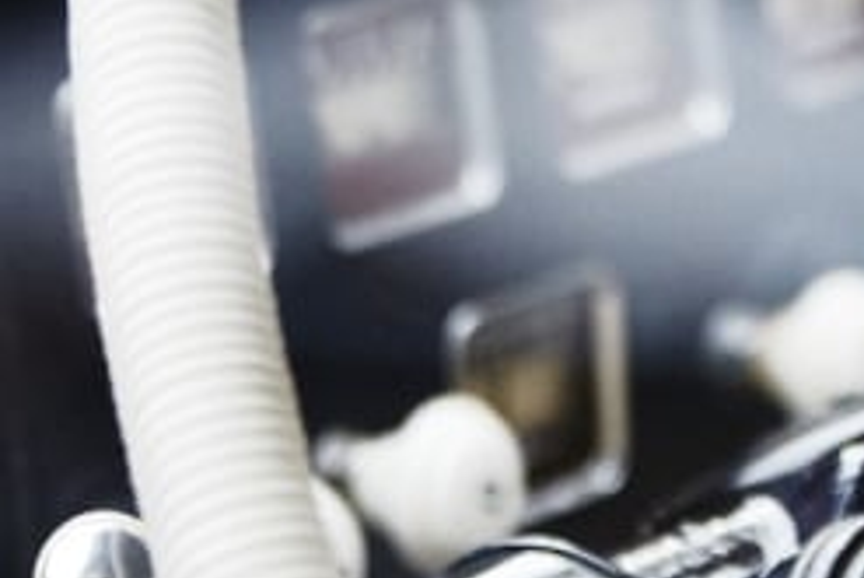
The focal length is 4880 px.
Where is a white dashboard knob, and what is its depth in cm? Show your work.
Pixel: (435, 481)
Edge pixels: (323, 474), (526, 481)
Span in the image = √((526 - 323)² + (481 - 474)²) = 203 px
Real span ≈ 3.4 cm
Depth = focal length × real span / span in the image = 4880 × 3.4 / 203 = 81.7 cm
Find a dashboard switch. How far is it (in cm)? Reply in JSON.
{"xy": [816, 341], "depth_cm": 89.6}
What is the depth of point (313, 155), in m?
0.816
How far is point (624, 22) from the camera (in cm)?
87.4
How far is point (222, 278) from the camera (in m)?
0.544
